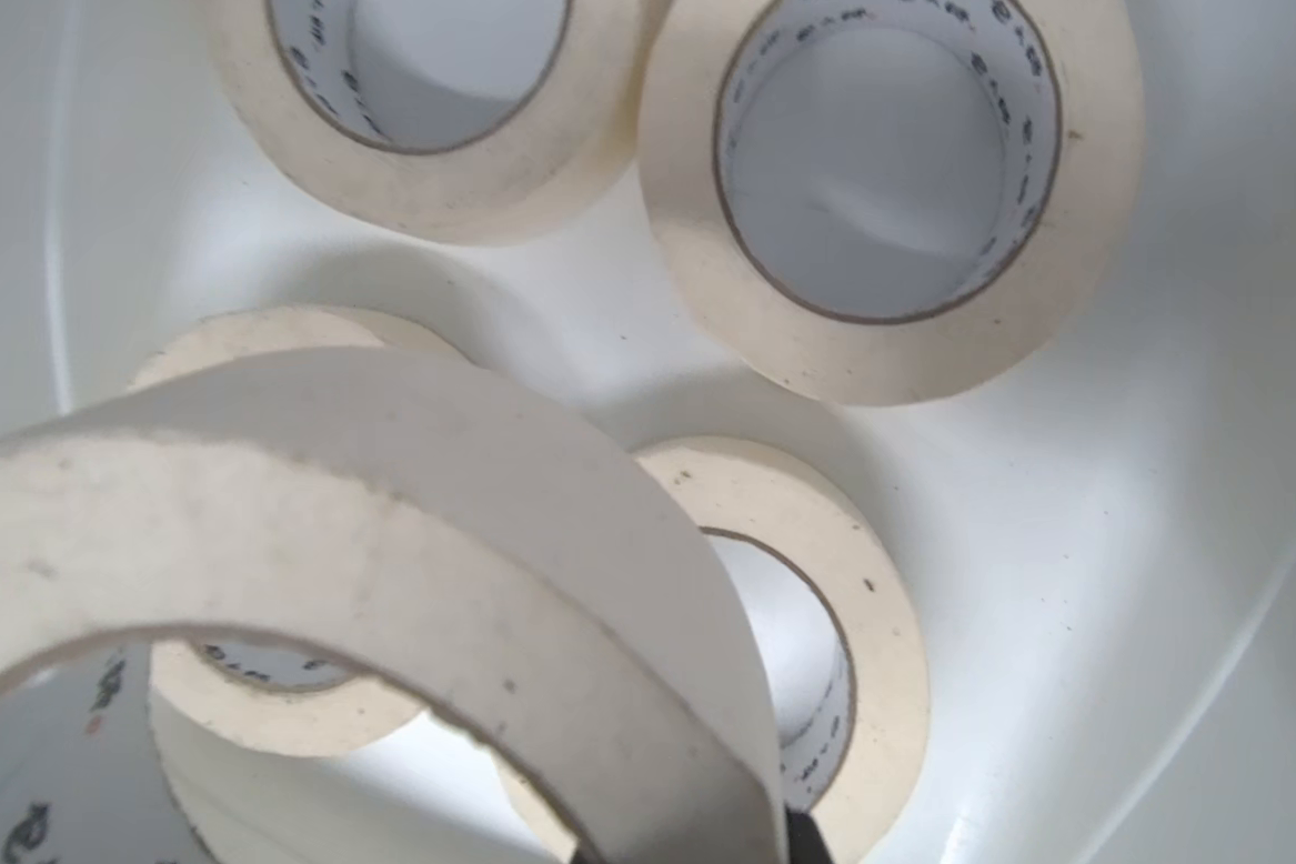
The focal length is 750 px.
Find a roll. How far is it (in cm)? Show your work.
Location: (454, 159)
Edge pixels: (208, 13), (655, 13)
Apparent size = 655 - 208 = 447 px
True size ≈ 11.8 cm
Depth = focal length * true size / apparent size = 750 * 11.8 / 447 = 19.8 cm
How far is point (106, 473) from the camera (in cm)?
6.4
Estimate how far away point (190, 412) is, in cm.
6.7
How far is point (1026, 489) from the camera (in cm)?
21.5
